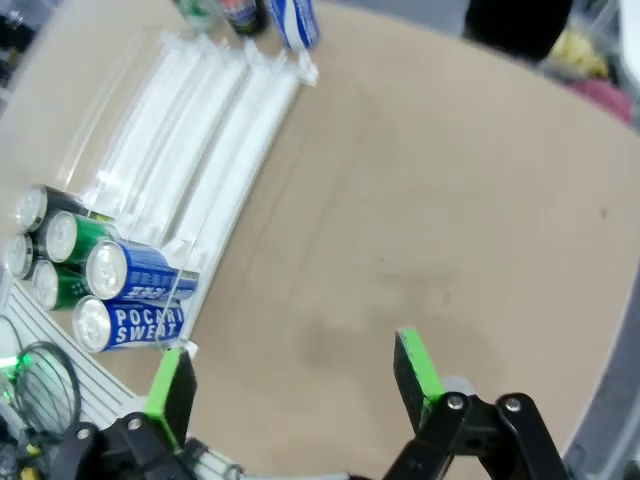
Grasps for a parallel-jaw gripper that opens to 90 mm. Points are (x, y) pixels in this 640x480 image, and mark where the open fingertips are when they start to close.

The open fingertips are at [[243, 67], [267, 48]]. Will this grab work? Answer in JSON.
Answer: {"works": true}

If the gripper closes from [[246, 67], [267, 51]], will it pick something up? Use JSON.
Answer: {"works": true}

